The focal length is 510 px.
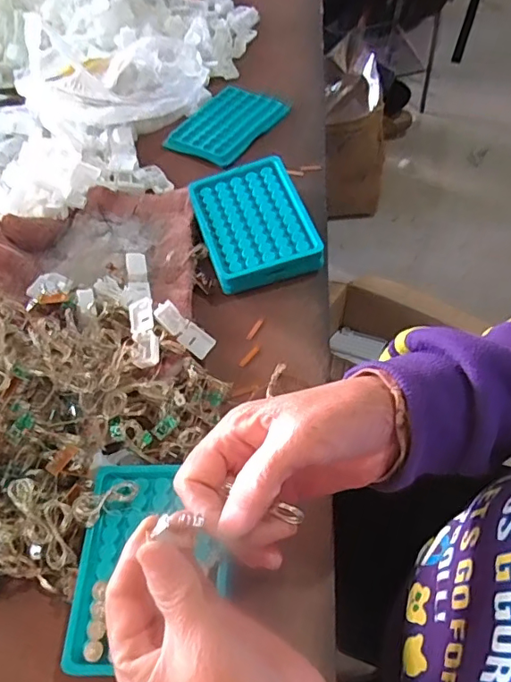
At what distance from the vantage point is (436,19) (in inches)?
67.56

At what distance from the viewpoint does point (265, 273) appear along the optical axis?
468 millimetres

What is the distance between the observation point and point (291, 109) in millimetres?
636

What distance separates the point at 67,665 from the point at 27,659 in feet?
0.15

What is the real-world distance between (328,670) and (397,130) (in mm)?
1762

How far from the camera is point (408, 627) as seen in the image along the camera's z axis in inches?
12.50

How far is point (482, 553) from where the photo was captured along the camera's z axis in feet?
0.85

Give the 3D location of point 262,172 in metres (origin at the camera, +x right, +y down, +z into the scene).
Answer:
(0.007, -0.162, 0.530)

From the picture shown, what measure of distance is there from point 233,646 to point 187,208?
43.1 cm

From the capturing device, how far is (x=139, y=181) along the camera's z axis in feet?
1.87

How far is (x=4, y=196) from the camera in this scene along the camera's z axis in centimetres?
52.4

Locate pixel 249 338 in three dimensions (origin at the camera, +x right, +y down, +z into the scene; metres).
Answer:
(-0.005, 0.001, 0.449)

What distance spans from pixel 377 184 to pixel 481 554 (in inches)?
54.04

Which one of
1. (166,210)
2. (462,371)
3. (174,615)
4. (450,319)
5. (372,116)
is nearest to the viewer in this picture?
(174,615)

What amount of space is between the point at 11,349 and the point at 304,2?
0.64 meters

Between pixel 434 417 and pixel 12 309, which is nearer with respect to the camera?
pixel 434 417

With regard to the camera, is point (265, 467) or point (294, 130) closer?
point (265, 467)

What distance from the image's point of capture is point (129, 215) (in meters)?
0.54

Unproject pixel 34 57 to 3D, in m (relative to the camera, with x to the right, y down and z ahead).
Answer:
(-0.214, -0.269, 0.534)

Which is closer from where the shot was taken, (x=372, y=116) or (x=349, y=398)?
(x=349, y=398)

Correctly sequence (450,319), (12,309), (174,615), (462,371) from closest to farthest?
(174,615) < (462,371) < (12,309) < (450,319)

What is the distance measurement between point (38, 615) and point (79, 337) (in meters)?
0.20

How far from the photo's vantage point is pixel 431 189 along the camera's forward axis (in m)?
1.59
